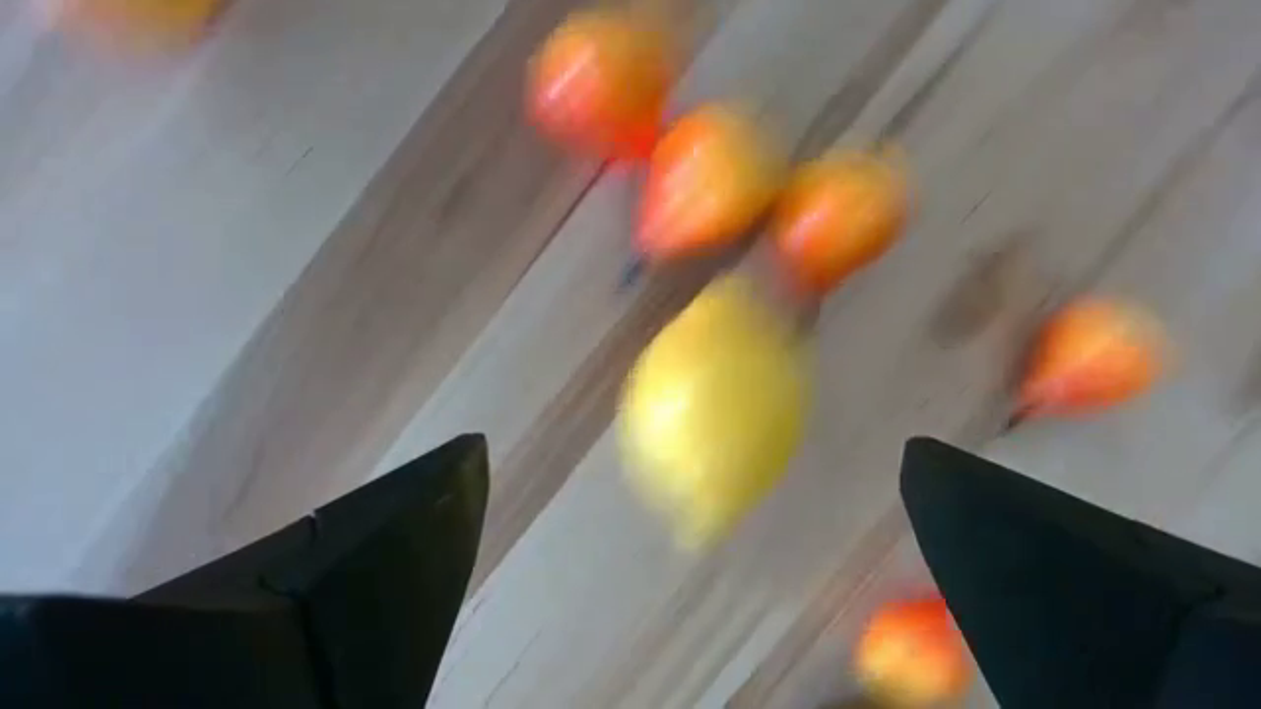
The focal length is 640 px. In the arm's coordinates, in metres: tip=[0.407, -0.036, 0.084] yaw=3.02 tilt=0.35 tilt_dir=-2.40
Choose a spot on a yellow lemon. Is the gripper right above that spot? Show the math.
Yellow lemon: pixel (714, 402)
Where the gripper would land: (636, 424)
Gap right in the image ≈ 0.015 m
Gap up in the image ≈ 0.006 m
Image right, in the arm's axes = (cos(yaw), sin(yaw)) = (cos(3.02), sin(3.02)) = (-0.993, 0.121)
Image up, in the arm's axes = (-sin(yaw), cos(yaw)) = (-0.121, -0.993)
Move = gap right * image right + gap up * image up = 0.015 * (-0.993, 0.121) + 0.006 * (-0.121, -0.993) = (-0.016, -0.004) m
Target = tip + move = (0.407, -0.036) + (-0.016, -0.004) = (0.391, -0.040) m
Distance to move = sqrt((-0.016)^2 + (-0.004)^2) = 0.016 m
Lined up (within 0.02 m)? 0.016 < 0.02, so yes
